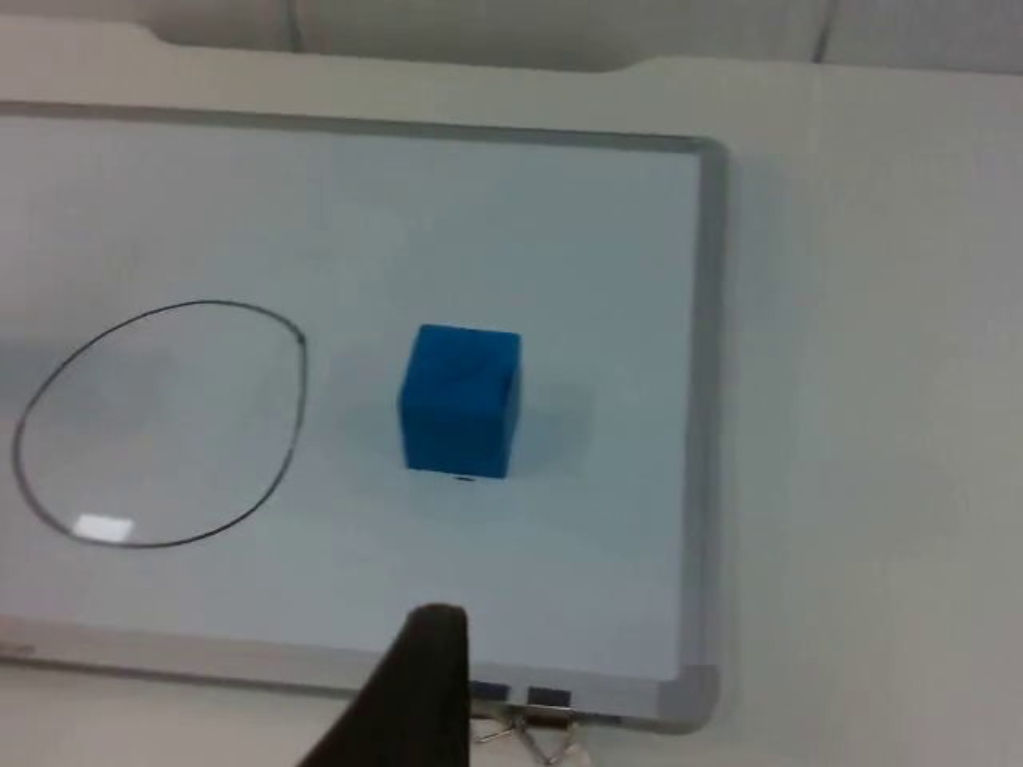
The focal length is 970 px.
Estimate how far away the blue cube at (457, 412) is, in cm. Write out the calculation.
True span ≈ 6.8 cm
Opposite edges: (451, 473), (466, 329)
Span in the image = sqrt((466 - 451)^2 + (473 - 329)^2) = 145 px
Distance from the camera = focal length * true span / span in the image = 970 * 6.8 / 145 = 45.5 cm
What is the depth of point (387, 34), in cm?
74.7
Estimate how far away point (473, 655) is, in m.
0.40
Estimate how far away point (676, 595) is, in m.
0.41
